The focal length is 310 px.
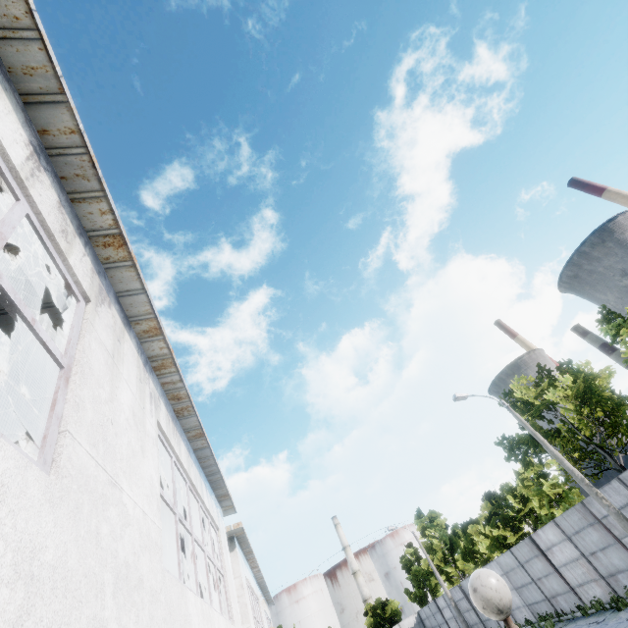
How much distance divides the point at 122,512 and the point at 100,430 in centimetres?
80

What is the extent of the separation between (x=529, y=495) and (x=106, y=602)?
32.2m

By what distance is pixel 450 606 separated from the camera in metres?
32.1

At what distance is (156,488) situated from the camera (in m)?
4.16

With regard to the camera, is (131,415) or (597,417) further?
(597,417)

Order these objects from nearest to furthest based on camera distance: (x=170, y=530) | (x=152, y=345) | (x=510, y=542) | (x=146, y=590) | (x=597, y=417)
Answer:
(x=146, y=590) < (x=152, y=345) < (x=170, y=530) < (x=597, y=417) < (x=510, y=542)

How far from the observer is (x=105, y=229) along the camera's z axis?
4.03m

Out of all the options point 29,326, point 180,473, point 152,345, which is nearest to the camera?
point 29,326

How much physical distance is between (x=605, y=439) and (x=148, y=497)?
23814mm

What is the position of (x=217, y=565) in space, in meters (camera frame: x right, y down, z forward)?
(-2.27, 5.91, 7.37)

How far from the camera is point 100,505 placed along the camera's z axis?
2.59 meters

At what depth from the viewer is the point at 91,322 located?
3414 mm

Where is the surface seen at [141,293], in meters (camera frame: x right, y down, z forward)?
(-2.59, -0.30, 4.73)

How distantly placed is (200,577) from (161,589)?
717cm

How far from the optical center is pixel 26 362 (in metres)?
4.61

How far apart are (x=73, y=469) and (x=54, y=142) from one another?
3.31m

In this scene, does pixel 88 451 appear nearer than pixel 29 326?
No

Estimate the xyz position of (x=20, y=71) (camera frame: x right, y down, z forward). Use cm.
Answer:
(-278, -229, 297)

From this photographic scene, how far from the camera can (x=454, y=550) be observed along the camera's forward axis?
35438mm

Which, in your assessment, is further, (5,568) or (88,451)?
(88,451)

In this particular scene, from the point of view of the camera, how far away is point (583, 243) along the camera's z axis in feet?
260

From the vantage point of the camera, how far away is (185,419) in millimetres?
6875

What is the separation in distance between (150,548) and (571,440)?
2684cm
